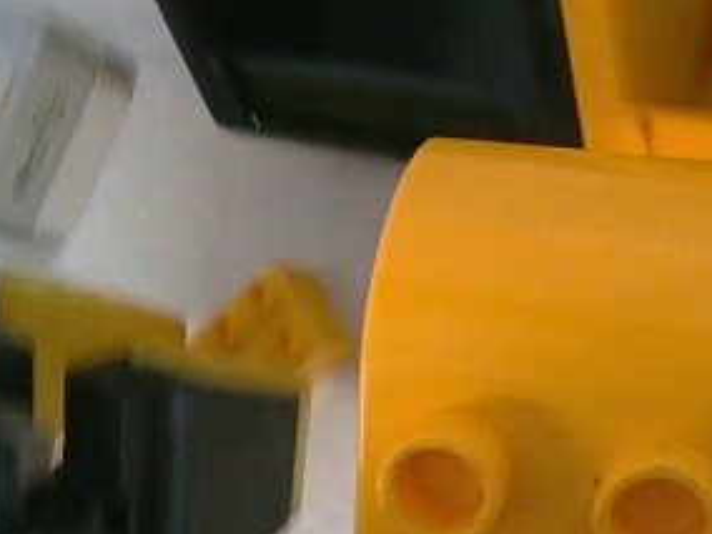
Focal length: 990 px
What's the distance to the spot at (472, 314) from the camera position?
Around 0.075 m
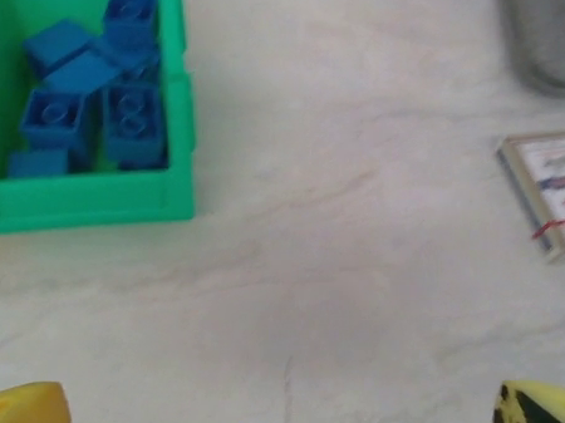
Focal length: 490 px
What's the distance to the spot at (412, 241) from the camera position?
Around 0.311 m
